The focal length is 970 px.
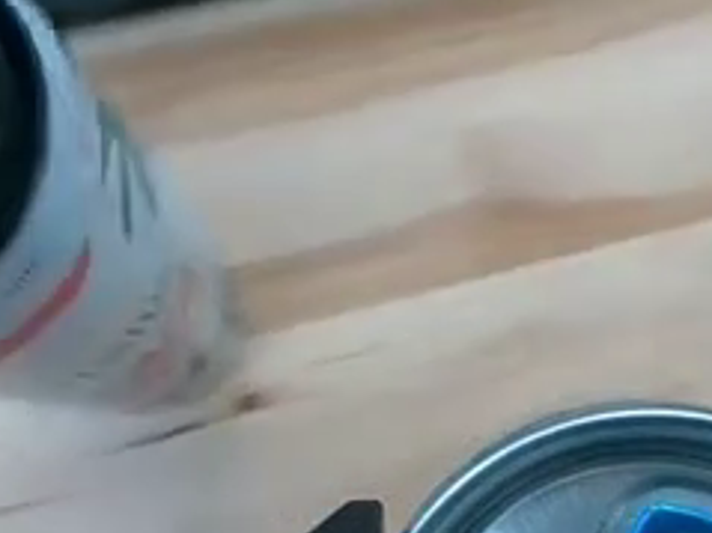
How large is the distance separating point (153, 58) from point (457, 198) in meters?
0.092

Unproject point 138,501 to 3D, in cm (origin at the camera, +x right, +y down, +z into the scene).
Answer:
(-5.7, 6.3, 26.4)

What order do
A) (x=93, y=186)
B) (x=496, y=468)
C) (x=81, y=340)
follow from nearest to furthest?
(x=496, y=468)
(x=93, y=186)
(x=81, y=340)

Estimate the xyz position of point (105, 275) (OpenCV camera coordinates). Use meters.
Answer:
(-0.036, 0.002, 0.150)

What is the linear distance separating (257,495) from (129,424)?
39 mm

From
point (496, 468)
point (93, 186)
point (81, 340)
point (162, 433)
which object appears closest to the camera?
point (496, 468)

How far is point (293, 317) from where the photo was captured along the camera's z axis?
273 millimetres

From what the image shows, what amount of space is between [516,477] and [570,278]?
7.59 inches

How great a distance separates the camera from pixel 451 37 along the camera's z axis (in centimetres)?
28.8

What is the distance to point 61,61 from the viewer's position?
5.18 inches

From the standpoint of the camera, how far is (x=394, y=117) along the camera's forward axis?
0.931ft

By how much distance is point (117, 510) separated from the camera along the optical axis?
10.39 inches

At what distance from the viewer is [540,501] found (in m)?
0.087

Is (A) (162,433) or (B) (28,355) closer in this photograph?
(B) (28,355)

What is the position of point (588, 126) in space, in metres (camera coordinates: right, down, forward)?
(0.069, -0.041, 0.283)

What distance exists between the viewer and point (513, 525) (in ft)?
0.285

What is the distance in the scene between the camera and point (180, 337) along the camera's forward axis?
20.7cm

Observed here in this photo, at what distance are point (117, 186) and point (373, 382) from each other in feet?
0.444

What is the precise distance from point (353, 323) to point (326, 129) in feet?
0.182

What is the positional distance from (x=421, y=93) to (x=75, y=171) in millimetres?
168

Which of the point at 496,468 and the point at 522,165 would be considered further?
the point at 522,165

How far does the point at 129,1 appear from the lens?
0.908 feet

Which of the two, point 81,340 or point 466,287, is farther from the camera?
point 466,287
